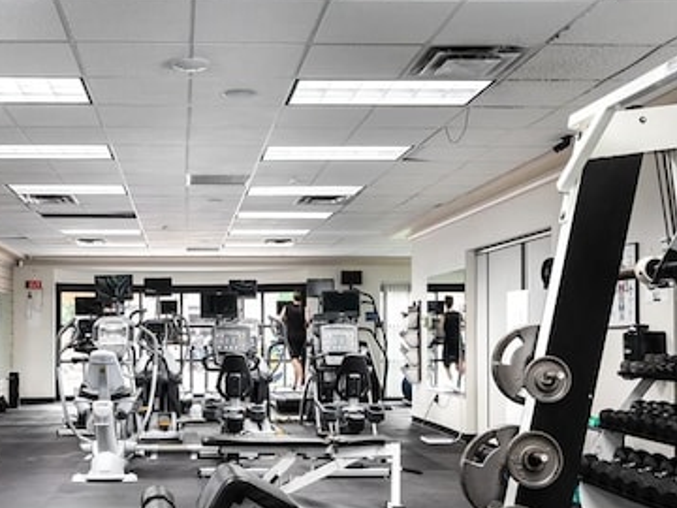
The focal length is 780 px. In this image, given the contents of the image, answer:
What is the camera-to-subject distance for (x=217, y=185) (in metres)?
7.49

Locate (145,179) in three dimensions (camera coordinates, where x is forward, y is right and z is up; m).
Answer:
(7.17, -1.77, 0.68)

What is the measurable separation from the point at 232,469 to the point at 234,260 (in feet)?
36.8

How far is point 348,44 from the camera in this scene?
4059 mm

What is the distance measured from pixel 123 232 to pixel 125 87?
6258mm

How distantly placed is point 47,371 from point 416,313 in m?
7.27

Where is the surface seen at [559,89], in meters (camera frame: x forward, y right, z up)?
(4.87, 1.31, 0.97)

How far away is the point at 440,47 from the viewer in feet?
13.7

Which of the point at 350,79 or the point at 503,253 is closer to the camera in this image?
the point at 350,79

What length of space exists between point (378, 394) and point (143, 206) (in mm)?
4351

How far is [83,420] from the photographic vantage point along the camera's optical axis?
8.17 metres

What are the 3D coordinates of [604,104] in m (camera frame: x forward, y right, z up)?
(2.58, 0.83, 0.46)

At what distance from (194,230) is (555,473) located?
27.8 ft

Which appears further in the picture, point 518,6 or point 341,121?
point 341,121

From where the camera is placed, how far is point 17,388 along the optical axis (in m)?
12.9

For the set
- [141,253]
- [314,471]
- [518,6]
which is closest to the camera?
[518,6]

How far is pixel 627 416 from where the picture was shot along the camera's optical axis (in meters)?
4.61

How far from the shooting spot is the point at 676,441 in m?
4.14

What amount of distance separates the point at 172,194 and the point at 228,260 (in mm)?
6222

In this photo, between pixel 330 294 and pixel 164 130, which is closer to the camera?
pixel 164 130

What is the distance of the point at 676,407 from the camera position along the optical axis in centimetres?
449

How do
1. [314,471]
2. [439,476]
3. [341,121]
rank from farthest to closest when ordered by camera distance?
[439,476] > [341,121] > [314,471]

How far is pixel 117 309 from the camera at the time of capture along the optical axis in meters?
8.40
